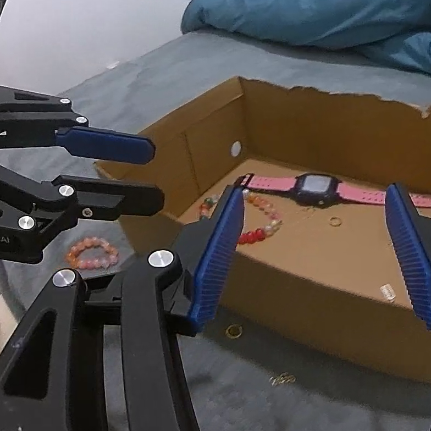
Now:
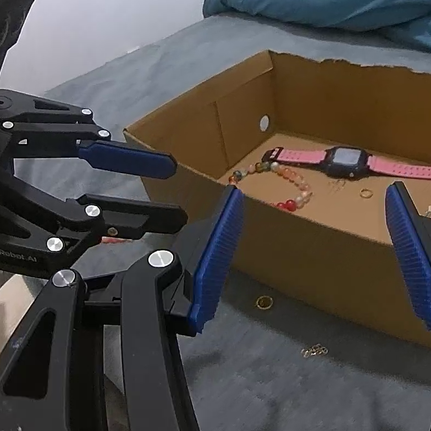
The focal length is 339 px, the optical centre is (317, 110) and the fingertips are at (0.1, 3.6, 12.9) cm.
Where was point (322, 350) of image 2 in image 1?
[289, 378]
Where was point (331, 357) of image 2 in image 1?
[298, 385]
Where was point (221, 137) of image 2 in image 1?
[192, 165]
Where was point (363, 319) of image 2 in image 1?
[328, 350]
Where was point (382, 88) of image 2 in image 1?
[351, 116]
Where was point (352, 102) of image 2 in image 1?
[321, 129]
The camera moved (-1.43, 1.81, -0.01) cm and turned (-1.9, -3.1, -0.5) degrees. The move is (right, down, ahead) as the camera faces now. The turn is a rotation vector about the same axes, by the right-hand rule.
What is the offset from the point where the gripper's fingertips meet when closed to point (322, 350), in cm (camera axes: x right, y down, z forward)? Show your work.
Match in image 1: (289, 378)
Lens distortion: too large to triangulate
Estimated depth ≈ 19.0 cm
Right of the camera ≈ 0.3 cm
Down from the camera ≈ 16.5 cm
Offset = (right, down, depth) - fingertips = (0.3, 16.5, 19.0) - (0.1, 3.6, 12.9) = (0.2, 12.9, 6.1) cm
Between the fingers? no
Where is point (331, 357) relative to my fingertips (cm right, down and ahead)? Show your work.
Match in image 1: (298, 385)
Lens distortion: too large to triangulate
Estimated depth ≈ 18.4 cm
Right of the camera ≈ 0.9 cm
Down from the camera ≈ 16.7 cm
Offset = (right, down, depth) - fingertips = (0.9, 16.7, 18.4) - (0.1, 3.6, 12.9) = (0.8, 13.1, 5.5) cm
Between the fingers? no
